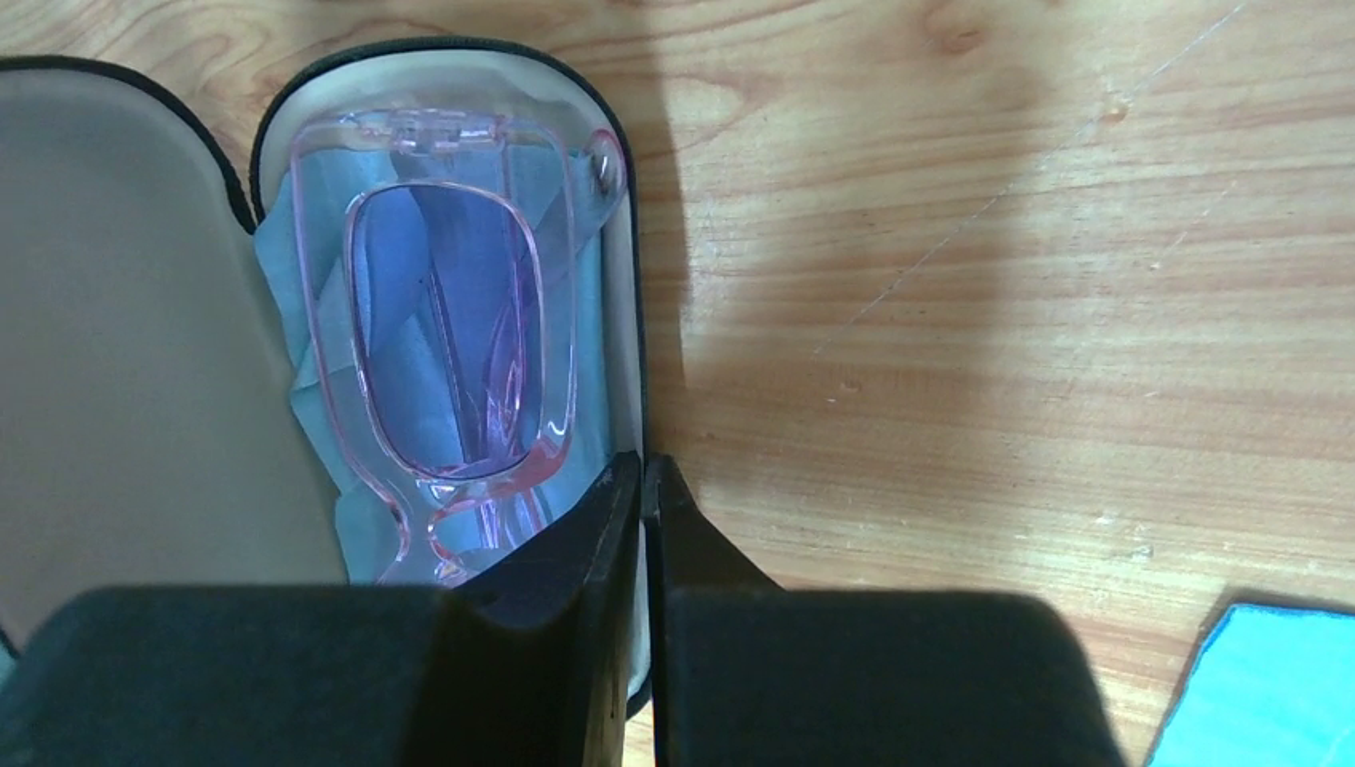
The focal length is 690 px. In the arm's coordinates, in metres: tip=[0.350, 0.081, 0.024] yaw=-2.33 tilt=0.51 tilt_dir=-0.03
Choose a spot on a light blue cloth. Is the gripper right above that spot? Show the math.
Light blue cloth: at (1263, 715)
Where the gripper would land: (651, 459)
Error right in the picture ≈ 0.123 m
Error up in the picture ≈ -0.029 m
Picture right, in the arm's axes = (cos(yaw), sin(yaw)) = (cos(-2.33), sin(-2.33)) = (-0.688, -0.725)
Picture up, in the arm's axes = (-sin(yaw), cos(yaw)) = (0.725, -0.688)
Move = error right * picture right + error up * picture up = 0.123 * (-0.688, -0.725) + (-0.029) * (0.725, -0.688) = (-0.106, -0.069) m
New position = tip + move = (0.350, 0.081) + (-0.106, -0.069) = (0.244, 0.012) m
Distance to move = sqrt((-0.106)^2 + (-0.069)^2) = 0.126 m
Lined up (within 0.02 m)? 0.126 >= 0.02, so no
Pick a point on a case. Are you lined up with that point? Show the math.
Case: at (166, 488)
Where the gripper would land: (651, 459)
Error right in the picture ≈ -0.103 m
Error up in the picture ≈ -0.007 m
Picture right, in the arm's axes = (cos(yaw), sin(yaw)) = (cos(-2.33), sin(-2.33)) = (-0.688, -0.725)
Picture up, in the arm's axes = (-sin(yaw), cos(yaw)) = (0.725, -0.688)
Move = error right * picture right + error up * picture up = -0.103 * (-0.688, -0.725) + (-0.007) * (0.725, -0.688) = (0.066, 0.079) m
New position = tip + move = (0.350, 0.081) + (0.066, 0.079) = (0.416, 0.160) m
Distance to move = sqrt(0.066^2 + 0.079^2) = 0.103 m
Lined up (within 0.02 m)? 0.103 >= 0.02, so no
